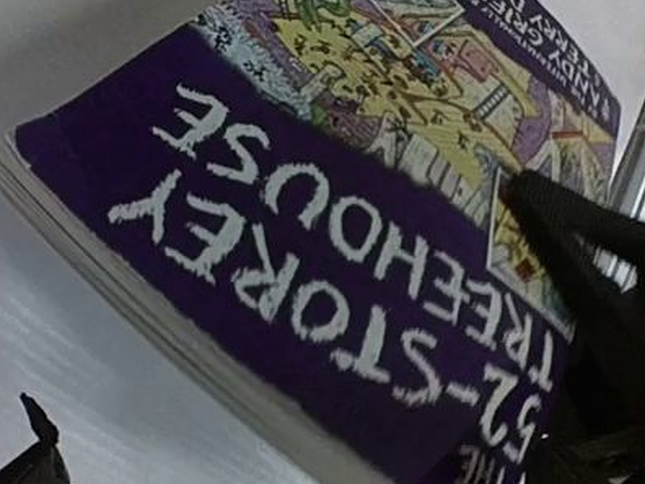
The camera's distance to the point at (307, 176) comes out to 4.7 inches.
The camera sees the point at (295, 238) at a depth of 4.5 inches.
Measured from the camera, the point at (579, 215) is 6.1 inches away.
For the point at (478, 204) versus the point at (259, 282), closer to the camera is the point at (259, 282).
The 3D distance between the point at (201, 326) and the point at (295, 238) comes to 1.1 inches.
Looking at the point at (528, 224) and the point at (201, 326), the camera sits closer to the point at (201, 326).
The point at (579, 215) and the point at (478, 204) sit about 1.5 inches from each other.
